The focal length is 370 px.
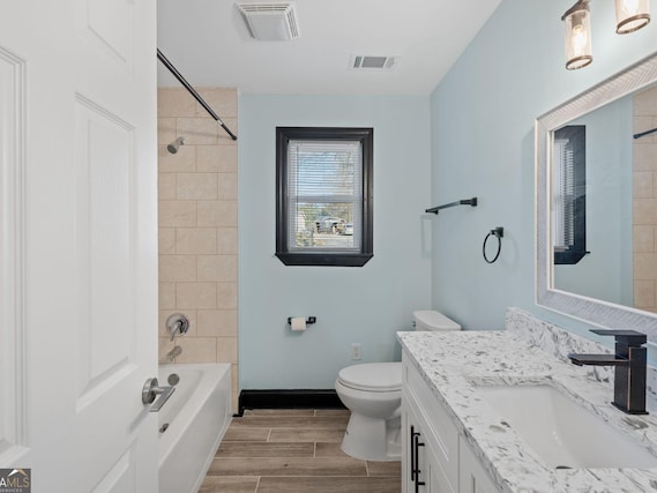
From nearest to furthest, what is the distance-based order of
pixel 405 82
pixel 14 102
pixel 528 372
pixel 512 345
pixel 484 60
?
1. pixel 14 102
2. pixel 528 372
3. pixel 512 345
4. pixel 484 60
5. pixel 405 82

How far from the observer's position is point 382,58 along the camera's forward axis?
2.20 meters

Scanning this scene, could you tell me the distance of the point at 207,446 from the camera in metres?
2.02

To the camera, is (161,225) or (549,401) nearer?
(549,401)

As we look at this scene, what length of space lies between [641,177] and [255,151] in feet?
7.49

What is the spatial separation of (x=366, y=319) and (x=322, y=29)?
74.9 inches

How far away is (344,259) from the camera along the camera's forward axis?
273 cm

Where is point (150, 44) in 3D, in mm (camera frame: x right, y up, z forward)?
(-474, 539, 973)

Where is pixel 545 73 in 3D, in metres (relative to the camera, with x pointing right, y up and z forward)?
(0.81, 0.65, 1.38)

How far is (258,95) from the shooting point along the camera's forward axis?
8.89 ft

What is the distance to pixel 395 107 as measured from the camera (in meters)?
2.74

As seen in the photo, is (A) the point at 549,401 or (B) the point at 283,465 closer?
(A) the point at 549,401

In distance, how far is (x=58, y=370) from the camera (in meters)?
0.62

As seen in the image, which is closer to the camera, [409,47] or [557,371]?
[557,371]

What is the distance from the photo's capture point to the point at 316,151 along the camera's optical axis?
2.78 m

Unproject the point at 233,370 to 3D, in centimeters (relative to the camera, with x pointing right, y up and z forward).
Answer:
(-68, -89, 263)

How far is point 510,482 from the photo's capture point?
619 mm

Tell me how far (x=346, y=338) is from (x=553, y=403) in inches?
70.5

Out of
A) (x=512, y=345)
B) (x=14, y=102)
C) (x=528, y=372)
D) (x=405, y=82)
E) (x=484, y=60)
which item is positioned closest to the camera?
(x=14, y=102)

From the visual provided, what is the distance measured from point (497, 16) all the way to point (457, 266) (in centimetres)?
131

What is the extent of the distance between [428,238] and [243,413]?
1855 millimetres

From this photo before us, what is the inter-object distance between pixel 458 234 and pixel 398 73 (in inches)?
44.3

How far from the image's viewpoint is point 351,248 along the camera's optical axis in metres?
2.79
